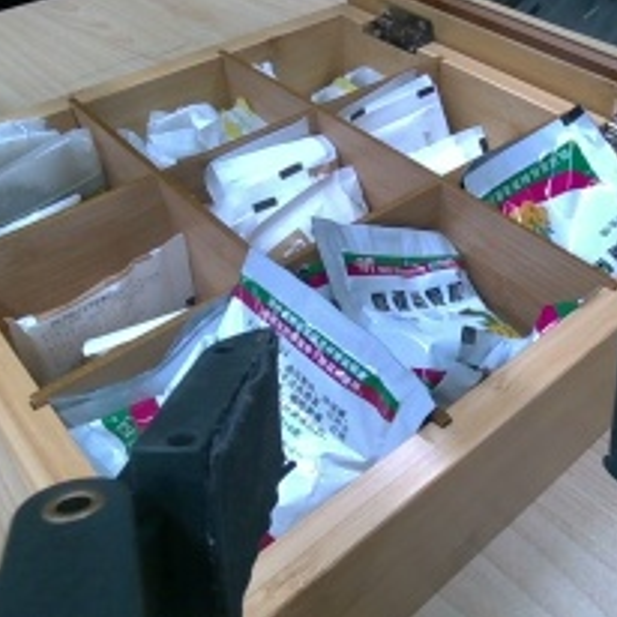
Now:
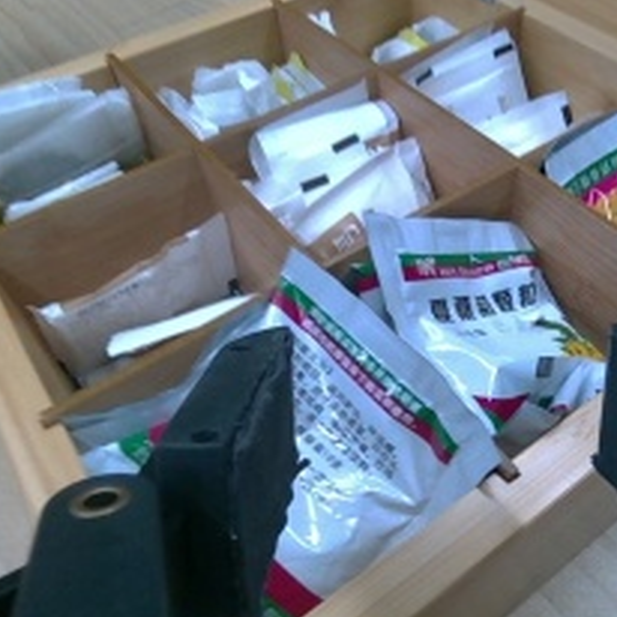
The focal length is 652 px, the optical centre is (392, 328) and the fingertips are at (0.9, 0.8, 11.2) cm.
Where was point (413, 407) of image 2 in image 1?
[360, 375]
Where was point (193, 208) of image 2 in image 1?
[154, 229]
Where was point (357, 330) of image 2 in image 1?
[310, 315]
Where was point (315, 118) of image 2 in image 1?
[263, 150]
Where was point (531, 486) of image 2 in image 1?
[462, 430]
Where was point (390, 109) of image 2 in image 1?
[329, 142]
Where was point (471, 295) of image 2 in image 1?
[407, 290]
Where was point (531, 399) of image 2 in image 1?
[460, 361]
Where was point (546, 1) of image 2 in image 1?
[460, 51]
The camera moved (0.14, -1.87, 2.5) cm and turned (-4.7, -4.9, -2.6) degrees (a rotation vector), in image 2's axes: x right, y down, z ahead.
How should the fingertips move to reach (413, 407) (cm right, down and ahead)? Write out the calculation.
Same point in image 1: (360, 375)
Lens distortion: small
Corrected for the turn = (360, 375) rotated by (4.7, 4.9, 2.6) degrees = (415, 321)
Disparity in y = 321 - 407 = -86 px
Pixels from centre = 321 - 328 = -7 px
Depth = (focal length * move down - pixels from centre * move ahead) / disparity = (652 * (-1.87) - (-7) * 2.5) / (-86) = (-1219.24 - (-17.5)) / (-86) = -1201.74 / (-86) = 14.0 cm
Right of the camera = (x - centre x) * depth / focal length = (413 - 392) * 14.0 / 652 = 0.5 cm
Down from the camera = (y - centre y) * depth / focal length = (407 - 328) * 14.0 / 652 = 1.7 cm
From the fingertips = (right, down, depth) - fingertips = (0.5, 1.7, 14.0) - (0.9, 0.8, 11.2) = (-0.4, 0.9, 2.8) cm
Between the fingers? no
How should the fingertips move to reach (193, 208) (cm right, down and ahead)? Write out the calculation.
Same point in image 1: (154, 229)
Lens distortion: small
Corrected for the turn = (154, 229) rotated by (4.7, 4.9, 2.6) degrees = (218, 167)
Disparity in y = 167 - 208 = -41 px
Pixels from centre = 167 - 328 = -161 px
Depth = (focal length * move down - pixels from centre * move ahead) / disparity = (652 * (-1.87) - (-161) * 2.5) / (-41) = (-1219.24 - (-402.5)) / (-41) = -816.74 / (-41) = 19.9 cm
Right of the camera = (x - centre x) * depth / focal length = (193 - 392) * 19.9 / 652 = -6.1 cm
Down from the camera = (y - centre y) * depth / focal length = (208 - 328) * 19.9 / 652 = -3.7 cm
From the fingertips = (right, down, depth) - fingertips = (-6.1, -3.7, 19.9) - (0.9, 0.8, 11.2) = (-7.0, -4.5, 8.7) cm
Between the fingers? no
